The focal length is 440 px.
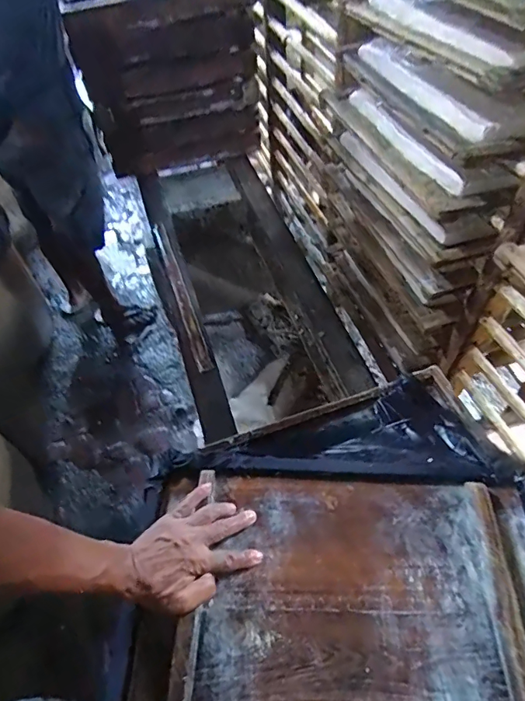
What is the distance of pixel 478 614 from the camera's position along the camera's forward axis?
1.715 feet

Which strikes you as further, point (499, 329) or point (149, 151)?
point (149, 151)

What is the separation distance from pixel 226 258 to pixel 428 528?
1.30 metres

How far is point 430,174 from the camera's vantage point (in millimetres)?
861

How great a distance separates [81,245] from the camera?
5.365 feet

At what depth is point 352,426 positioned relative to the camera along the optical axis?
784mm

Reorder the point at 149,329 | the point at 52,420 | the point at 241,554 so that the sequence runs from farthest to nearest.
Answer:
1. the point at 149,329
2. the point at 52,420
3. the point at 241,554

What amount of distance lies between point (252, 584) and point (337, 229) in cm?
119.4

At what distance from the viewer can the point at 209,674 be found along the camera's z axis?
49.8 centimetres

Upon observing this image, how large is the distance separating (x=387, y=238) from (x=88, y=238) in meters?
1.10

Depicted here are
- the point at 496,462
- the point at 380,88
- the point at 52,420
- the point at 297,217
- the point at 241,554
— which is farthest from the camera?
the point at 297,217

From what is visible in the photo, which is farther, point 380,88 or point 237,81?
point 237,81

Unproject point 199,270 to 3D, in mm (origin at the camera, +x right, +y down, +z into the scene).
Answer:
(-249, -313, 1711)

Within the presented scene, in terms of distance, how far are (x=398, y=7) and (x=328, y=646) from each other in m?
1.18

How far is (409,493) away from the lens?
61.3 cm

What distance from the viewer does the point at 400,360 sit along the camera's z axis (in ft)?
4.28

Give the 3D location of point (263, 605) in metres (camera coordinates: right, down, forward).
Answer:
(0.001, 0.315, 0.539)

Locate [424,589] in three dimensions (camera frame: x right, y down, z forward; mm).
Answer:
(202, 298, 544)

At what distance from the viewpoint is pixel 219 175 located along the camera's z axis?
152.3 centimetres

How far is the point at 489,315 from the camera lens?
35.96 inches

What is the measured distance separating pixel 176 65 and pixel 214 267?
0.67 m

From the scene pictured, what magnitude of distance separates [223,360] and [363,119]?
38.35 inches

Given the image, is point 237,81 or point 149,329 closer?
point 237,81
